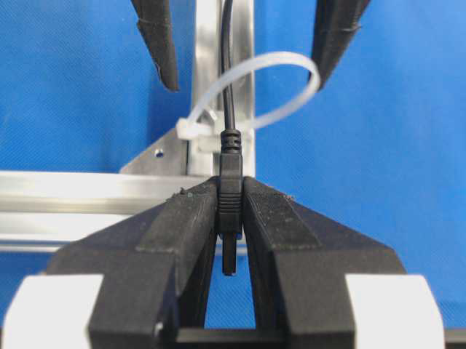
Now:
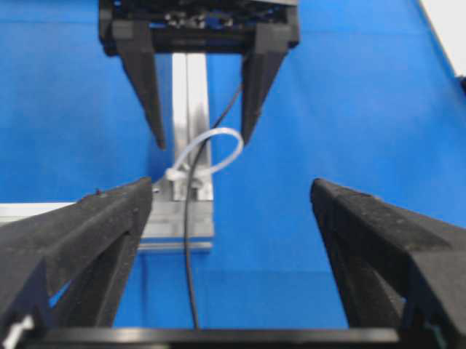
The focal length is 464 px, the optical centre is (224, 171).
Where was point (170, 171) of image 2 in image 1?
[185, 124]
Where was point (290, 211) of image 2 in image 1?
[379, 191]
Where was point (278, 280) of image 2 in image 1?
hidden
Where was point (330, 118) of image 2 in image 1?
[448, 33]
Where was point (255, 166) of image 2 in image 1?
[325, 109]
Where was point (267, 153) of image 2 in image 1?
[345, 87]
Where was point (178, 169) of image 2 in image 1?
[199, 119]
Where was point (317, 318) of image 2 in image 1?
out of view
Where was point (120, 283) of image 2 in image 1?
on the gripper
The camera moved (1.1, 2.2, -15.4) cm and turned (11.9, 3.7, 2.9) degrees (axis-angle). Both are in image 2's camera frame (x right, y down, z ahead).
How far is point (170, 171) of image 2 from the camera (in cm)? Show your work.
In image 1: (185, 124)
Lens distortion: small
Without the rotation = (185, 124) rotated by (-11.9, -3.7, -2.9) degrees = (155, 224)
Disparity in y = 224 - 171 = 53 px
Pixels from centre = 224 - 171 = 53 px
Depth = (focal length × move down - pixels from centre × move ahead) / disparity = (464 × 2.2 - 53 × (-15.4)) / 53 = (1020.8 - (-816.2)) / 53 = 1837 / 53 = 34.7 cm
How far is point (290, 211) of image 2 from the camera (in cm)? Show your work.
In image 1: (379, 191)
Lens distortion: small
Without the rotation = (379, 191) rotated by (-11.9, -3.7, -2.9) degrees = (354, 281)
Disparity in y = 281 - 211 = 70 px
Pixels from centre = 281 - 171 = 110 px
Depth = (focal length × move down - pixels from centre × move ahead) / disparity = (464 × 2.2 - 110 × (-15.4)) / 70 = (1020.8 - (-1694)) / 70 = 2714.8 / 70 = 38.8 cm
